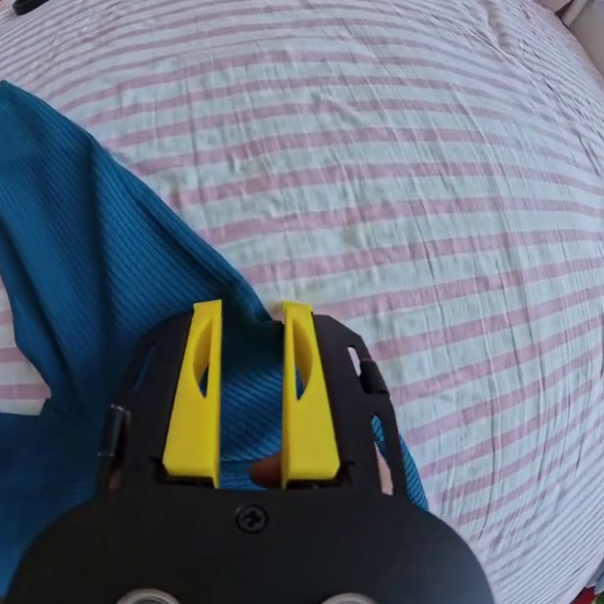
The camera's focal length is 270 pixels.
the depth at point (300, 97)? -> 7.3 inches.
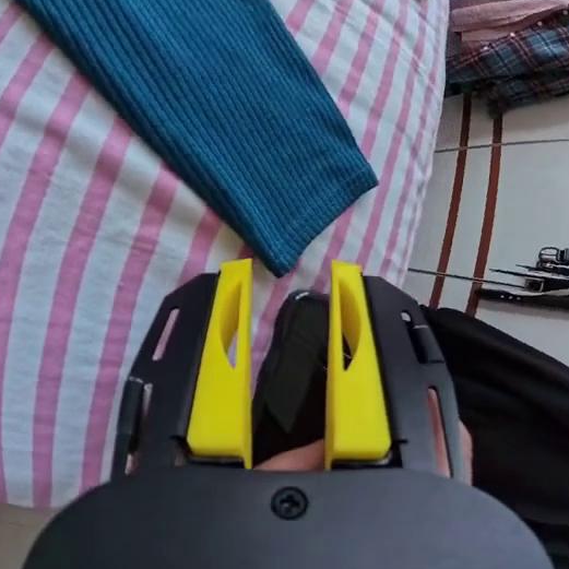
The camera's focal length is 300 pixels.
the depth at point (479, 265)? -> 29.5 inches.
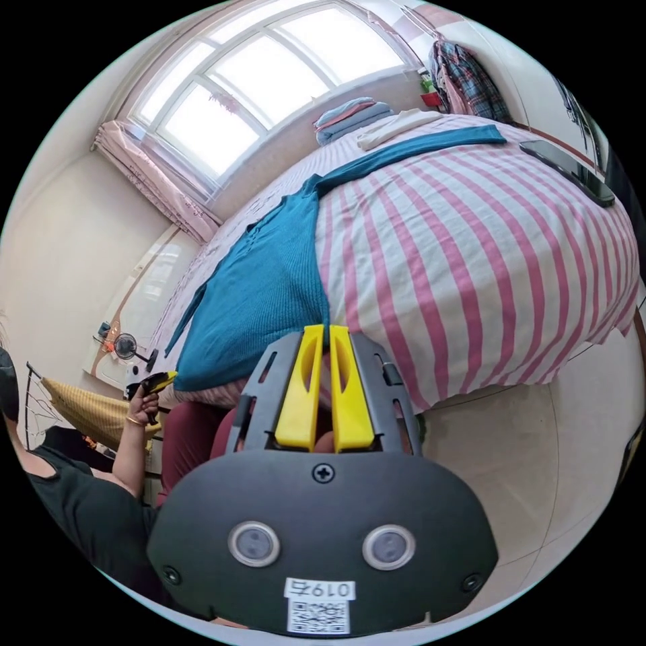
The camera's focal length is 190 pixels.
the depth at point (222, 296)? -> 16.5 inches.
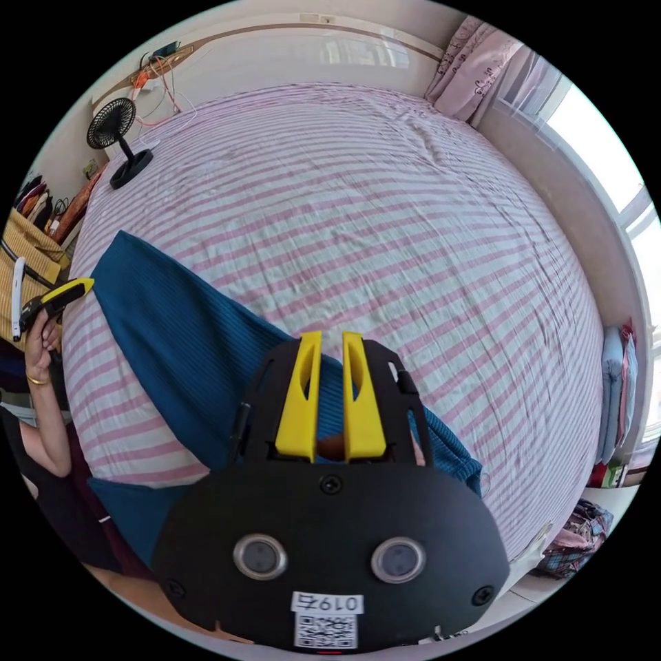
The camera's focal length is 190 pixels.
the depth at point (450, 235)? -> 10.0 inches.
